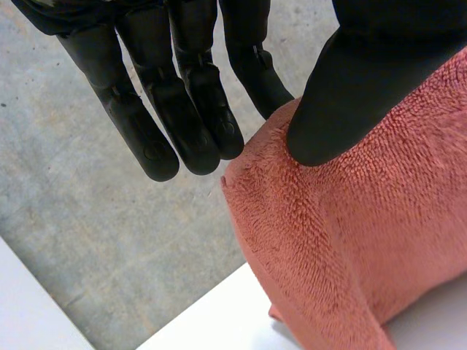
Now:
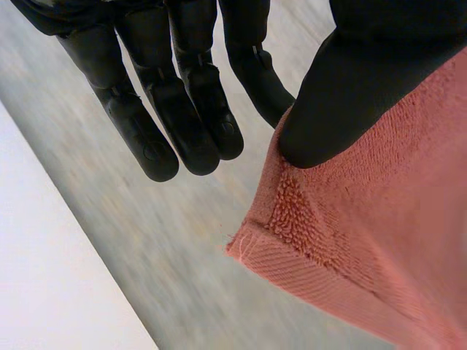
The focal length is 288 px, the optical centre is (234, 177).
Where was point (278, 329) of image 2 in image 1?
[134, 222]
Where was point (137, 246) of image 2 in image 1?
out of view
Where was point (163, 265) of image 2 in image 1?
[12, 159]
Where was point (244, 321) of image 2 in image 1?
[101, 215]
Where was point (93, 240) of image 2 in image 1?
out of view
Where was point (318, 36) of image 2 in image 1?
out of view
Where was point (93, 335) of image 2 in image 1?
out of view
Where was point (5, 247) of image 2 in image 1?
out of view
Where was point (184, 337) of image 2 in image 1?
[35, 231]
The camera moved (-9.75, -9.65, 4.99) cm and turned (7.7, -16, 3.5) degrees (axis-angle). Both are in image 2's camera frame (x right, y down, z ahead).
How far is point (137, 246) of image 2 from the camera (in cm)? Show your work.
Same point in image 1: out of view, so can't triangulate
Depth by eye ~ 50.2 cm
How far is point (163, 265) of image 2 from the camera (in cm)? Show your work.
Same point in image 1: (12, 159)
Lens distortion: small
Without the rotation = (12, 159) rotated by (-7.7, 16, -3.5) degrees = (120, 207)
Parallax in y = 207 - 265 = -58 px
Pixels from centre = 207 - 177 = 30 px
Depth = (focal length * move down - pixels from centre * move ahead) / parallax = (288 * (-9.65) - 30 * 4.99) / (-58) = (-2779.2 - 149.7) / (-58) = -2928.9 / (-58) = 50.5 cm
